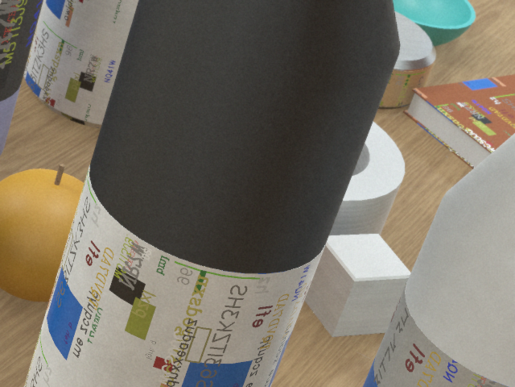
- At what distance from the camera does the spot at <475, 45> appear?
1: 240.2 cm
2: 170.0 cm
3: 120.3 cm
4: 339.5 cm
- 3
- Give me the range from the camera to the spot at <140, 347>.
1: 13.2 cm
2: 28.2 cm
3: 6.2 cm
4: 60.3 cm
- 4
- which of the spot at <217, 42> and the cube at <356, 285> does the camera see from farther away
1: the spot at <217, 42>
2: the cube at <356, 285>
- 2
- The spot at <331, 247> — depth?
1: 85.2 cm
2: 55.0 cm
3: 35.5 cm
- 1
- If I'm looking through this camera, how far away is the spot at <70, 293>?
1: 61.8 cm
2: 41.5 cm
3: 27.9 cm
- 1
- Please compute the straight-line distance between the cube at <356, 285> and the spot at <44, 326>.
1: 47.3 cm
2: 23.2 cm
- 2
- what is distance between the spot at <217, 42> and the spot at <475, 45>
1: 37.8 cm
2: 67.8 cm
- 2
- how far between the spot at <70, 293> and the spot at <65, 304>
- 0.6 cm
